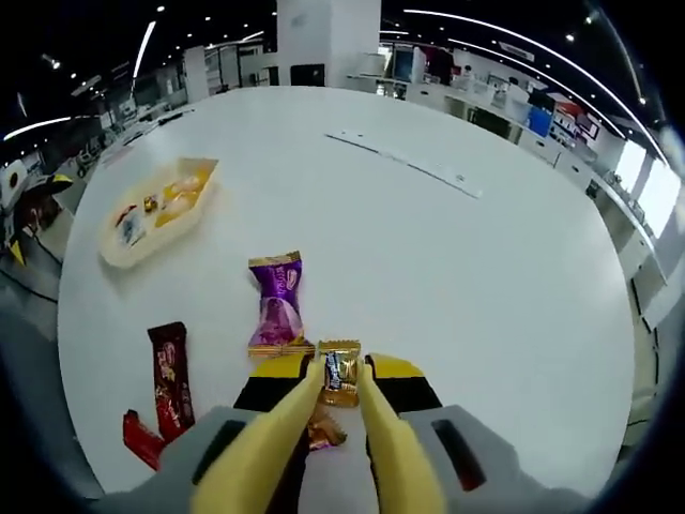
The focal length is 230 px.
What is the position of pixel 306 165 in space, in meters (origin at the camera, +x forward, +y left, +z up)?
(0.305, 0.048, 0.133)

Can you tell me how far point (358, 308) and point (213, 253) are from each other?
0.144 metres

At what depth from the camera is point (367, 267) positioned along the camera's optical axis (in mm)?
188

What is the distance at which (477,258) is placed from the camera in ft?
0.647

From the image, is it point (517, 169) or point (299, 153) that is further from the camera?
point (517, 169)

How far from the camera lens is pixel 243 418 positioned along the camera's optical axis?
5.3cm

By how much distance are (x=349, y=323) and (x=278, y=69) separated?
371.7 centimetres

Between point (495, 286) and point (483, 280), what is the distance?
0.014 meters

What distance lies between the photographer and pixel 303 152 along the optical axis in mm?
336

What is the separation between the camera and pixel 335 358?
0.116m

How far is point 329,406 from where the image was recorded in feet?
0.378

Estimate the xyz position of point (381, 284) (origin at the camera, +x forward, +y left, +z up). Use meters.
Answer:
(0.177, -0.033, -0.021)

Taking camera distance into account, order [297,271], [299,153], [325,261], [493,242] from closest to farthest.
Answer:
[297,271] < [325,261] < [493,242] < [299,153]

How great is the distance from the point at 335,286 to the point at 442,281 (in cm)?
9.1

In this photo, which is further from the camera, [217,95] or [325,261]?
[217,95]

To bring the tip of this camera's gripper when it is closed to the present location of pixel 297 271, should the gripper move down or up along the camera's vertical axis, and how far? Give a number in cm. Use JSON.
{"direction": "up", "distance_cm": 4.5}

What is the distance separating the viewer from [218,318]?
0.151 m

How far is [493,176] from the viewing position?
13.00 inches

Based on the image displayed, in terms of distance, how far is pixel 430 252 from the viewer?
0.201 metres

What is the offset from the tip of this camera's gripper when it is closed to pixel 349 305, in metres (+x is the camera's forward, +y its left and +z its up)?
(0.036, 0.004, 0.020)

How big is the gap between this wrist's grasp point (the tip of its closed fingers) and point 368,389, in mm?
53

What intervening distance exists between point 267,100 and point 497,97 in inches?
79.56

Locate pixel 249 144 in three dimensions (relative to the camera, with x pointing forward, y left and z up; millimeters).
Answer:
(374, 174, 220)

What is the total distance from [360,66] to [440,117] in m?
2.204

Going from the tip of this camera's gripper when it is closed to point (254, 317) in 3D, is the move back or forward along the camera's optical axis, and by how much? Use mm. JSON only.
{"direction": "forward", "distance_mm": 27}

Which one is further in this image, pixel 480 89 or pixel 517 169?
pixel 480 89

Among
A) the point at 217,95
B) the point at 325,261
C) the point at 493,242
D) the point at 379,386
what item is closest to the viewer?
the point at 379,386
